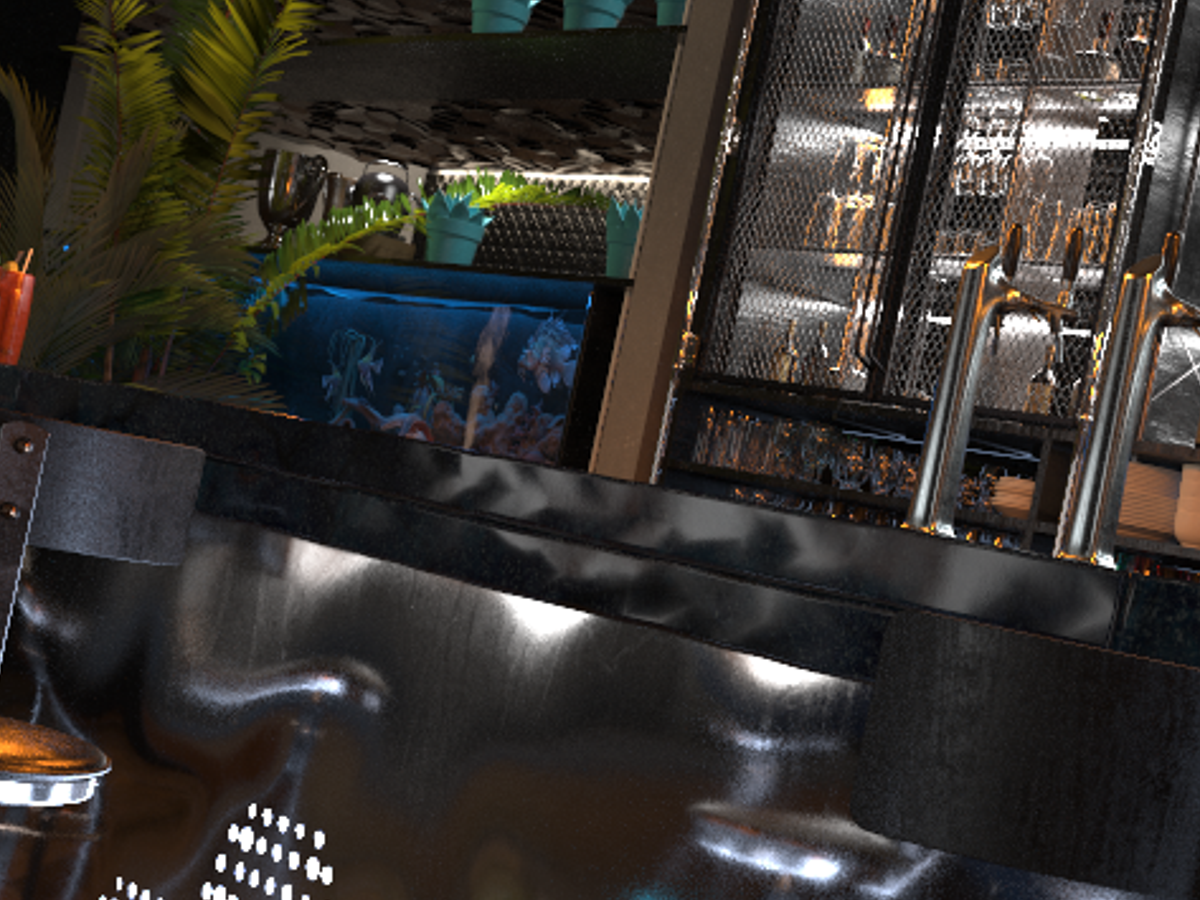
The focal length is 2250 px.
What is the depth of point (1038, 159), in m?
6.35
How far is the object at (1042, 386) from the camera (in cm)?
617.3
